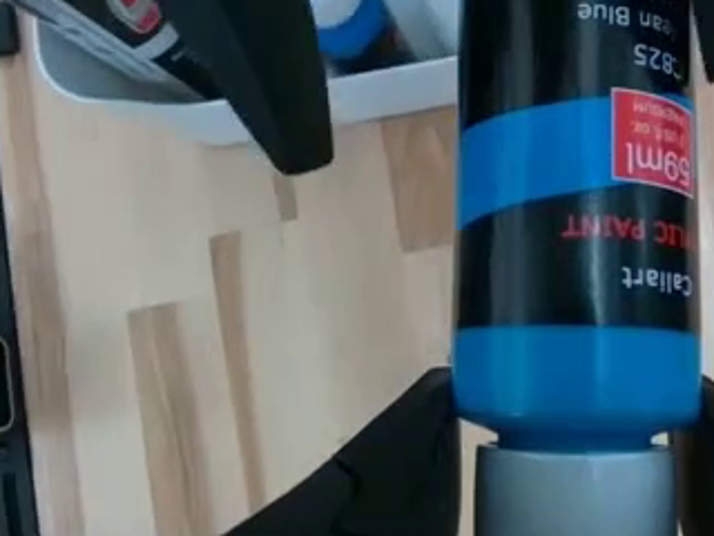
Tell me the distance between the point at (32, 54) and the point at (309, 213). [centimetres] 16.3
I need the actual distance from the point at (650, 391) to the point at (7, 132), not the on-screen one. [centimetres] 37.4
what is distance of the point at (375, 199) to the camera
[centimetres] 33.1
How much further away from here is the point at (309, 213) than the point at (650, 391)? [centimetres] 26.0
